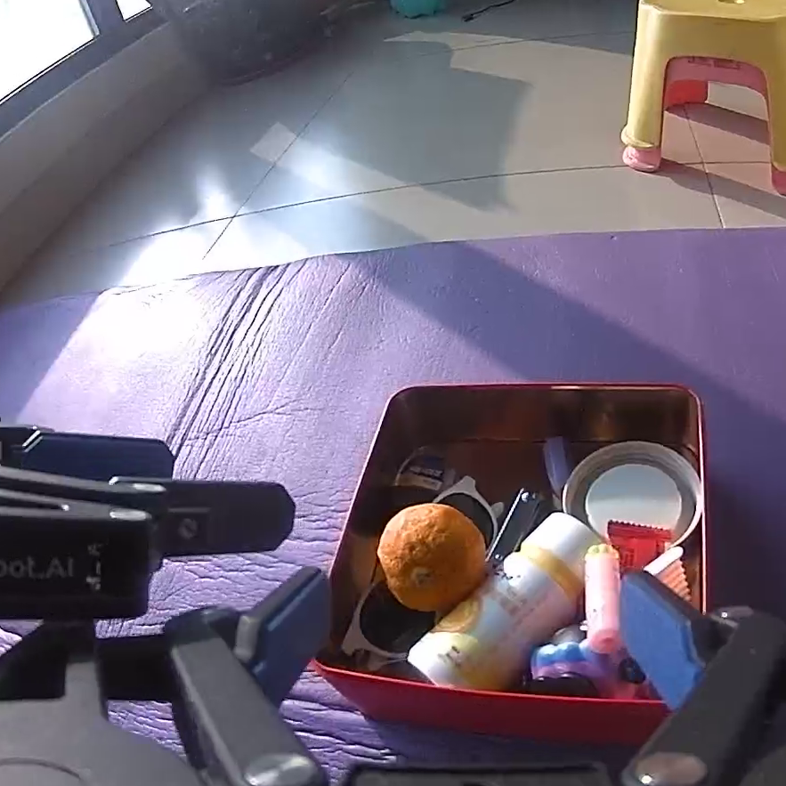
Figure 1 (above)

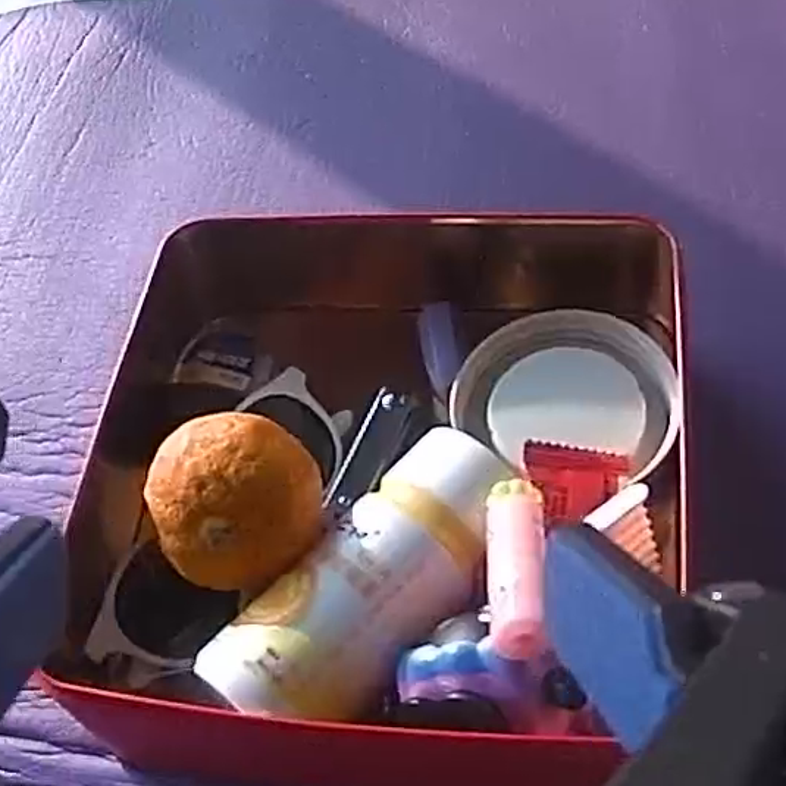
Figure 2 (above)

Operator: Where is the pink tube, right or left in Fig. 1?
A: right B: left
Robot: A
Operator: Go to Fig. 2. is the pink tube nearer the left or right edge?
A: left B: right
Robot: B
